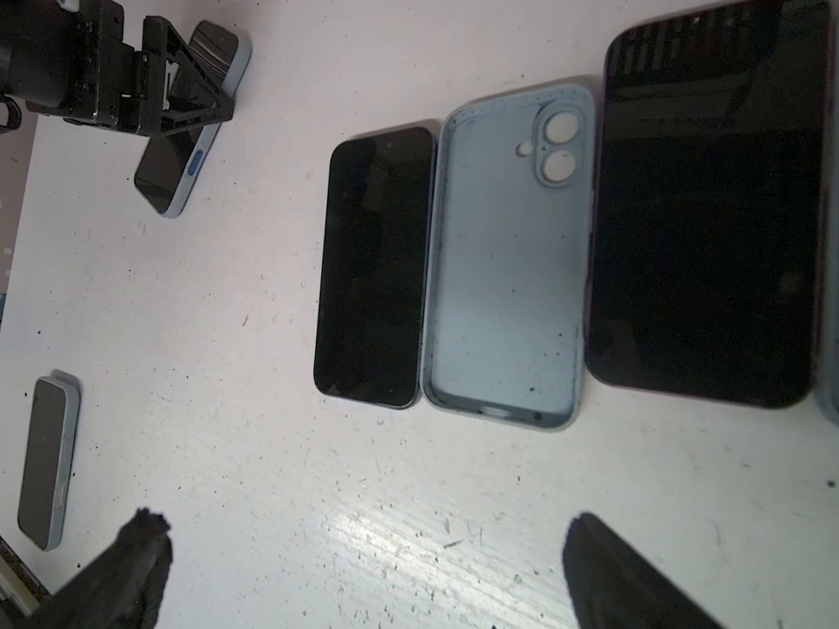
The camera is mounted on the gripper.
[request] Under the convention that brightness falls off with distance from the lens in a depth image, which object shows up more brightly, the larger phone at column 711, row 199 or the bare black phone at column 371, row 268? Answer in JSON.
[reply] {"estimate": "the larger phone"}
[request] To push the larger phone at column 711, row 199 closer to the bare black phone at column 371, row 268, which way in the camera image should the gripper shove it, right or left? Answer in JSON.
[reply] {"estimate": "left"}
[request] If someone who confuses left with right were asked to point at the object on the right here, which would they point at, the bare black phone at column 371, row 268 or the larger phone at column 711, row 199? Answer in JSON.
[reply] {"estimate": "the bare black phone"}
